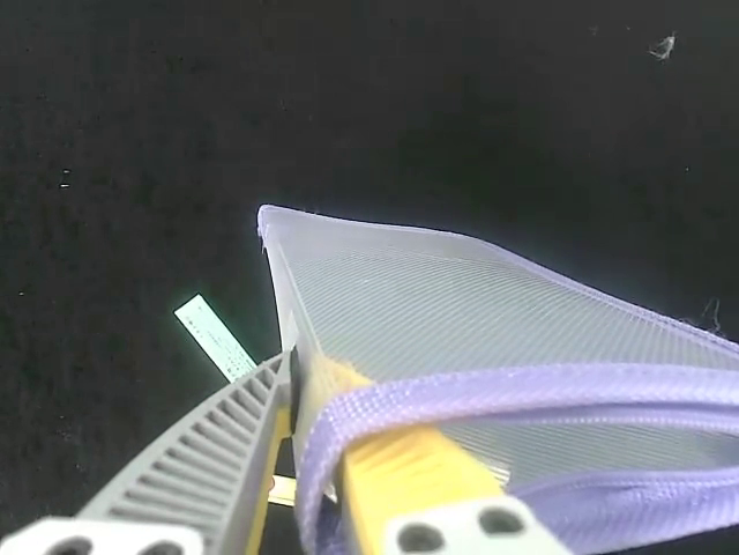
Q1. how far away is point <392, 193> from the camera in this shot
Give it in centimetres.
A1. 32.4

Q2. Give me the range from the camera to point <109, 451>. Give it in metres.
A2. 0.281

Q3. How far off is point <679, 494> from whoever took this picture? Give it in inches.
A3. 5.2

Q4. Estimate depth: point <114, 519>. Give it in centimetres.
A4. 7.7

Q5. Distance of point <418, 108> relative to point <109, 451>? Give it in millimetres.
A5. 267

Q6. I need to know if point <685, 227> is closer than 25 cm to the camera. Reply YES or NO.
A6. NO

